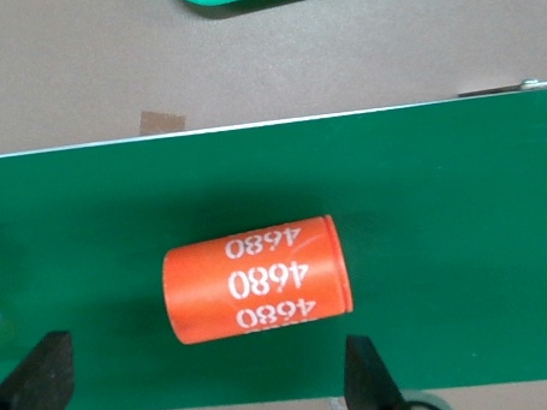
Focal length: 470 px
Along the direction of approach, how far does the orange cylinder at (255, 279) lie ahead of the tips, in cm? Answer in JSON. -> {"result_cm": 2.5}
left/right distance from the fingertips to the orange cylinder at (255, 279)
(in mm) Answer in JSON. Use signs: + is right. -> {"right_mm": 16}
